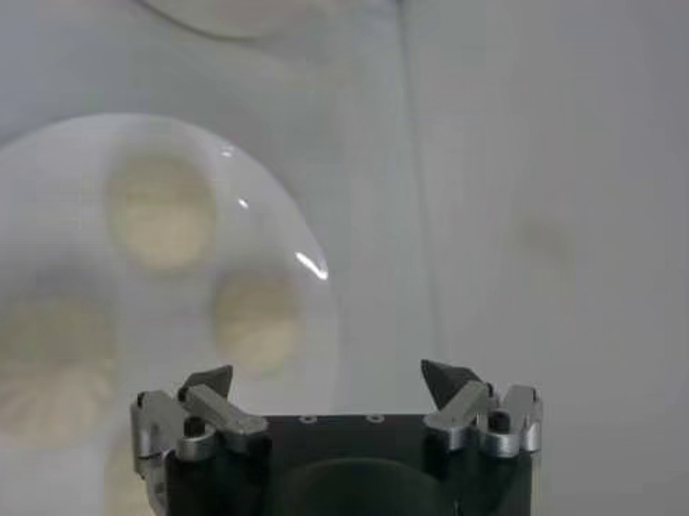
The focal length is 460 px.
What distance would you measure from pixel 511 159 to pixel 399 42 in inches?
9.53

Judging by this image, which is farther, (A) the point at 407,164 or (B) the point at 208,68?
(A) the point at 407,164

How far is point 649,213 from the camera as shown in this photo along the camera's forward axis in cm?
46.7

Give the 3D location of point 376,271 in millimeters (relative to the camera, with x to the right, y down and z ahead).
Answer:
(37, 16, 548)

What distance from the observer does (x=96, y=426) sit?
0.286 metres

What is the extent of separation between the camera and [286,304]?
1.371 feet

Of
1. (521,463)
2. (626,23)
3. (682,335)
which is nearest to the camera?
(521,463)

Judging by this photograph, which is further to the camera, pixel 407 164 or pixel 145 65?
pixel 407 164

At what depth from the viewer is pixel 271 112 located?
0.455m

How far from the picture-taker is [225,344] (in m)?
0.370

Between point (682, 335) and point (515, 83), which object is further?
point (515, 83)

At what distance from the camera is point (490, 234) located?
0.558 meters

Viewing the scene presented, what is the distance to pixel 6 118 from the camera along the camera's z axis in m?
0.277

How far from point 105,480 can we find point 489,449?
0.257 meters

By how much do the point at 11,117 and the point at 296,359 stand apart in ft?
0.931

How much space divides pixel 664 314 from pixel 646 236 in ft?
0.251

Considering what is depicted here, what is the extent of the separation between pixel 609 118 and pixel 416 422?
18.22 inches

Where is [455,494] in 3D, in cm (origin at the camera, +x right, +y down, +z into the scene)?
(3.1, 6.7, 13.2)

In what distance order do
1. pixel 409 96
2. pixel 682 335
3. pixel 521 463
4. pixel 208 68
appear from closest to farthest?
pixel 521 463, pixel 208 68, pixel 682 335, pixel 409 96

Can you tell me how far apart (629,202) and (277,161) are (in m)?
0.350

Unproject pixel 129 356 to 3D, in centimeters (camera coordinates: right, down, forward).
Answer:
(-15.0, 6.9, 31.0)

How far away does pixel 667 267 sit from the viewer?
0.458m

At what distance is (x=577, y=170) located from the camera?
0.506m
